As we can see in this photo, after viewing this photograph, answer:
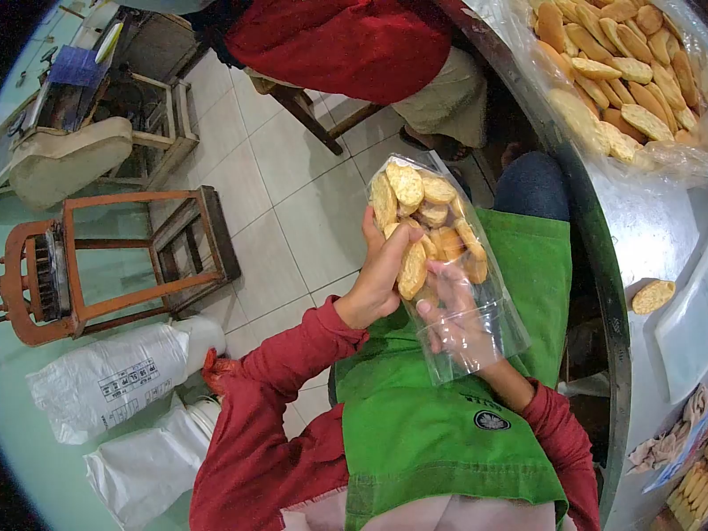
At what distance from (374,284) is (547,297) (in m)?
0.221

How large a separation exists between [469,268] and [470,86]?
0.384 meters

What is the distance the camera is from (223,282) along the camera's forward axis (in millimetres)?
1134

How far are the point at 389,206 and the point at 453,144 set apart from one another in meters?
0.684

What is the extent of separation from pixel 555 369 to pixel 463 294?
8.99 inches

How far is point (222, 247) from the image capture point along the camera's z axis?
1.145 meters

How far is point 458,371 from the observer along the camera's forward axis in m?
0.264

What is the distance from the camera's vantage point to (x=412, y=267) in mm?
292

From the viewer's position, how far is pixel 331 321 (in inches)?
11.13

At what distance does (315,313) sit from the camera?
296mm

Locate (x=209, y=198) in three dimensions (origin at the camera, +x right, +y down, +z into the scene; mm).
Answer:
(-698, -320, 1151)

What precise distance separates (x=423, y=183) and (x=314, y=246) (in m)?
0.798

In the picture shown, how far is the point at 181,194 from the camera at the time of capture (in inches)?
43.59

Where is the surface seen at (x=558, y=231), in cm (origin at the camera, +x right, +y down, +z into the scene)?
(24.4, -4.3, 25.7)

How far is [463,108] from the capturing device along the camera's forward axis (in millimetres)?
483

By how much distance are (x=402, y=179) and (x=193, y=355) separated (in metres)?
1.217

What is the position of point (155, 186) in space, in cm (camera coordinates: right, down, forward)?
(-124.3, -49.0, 130.3)

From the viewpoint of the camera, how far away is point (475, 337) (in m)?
0.255
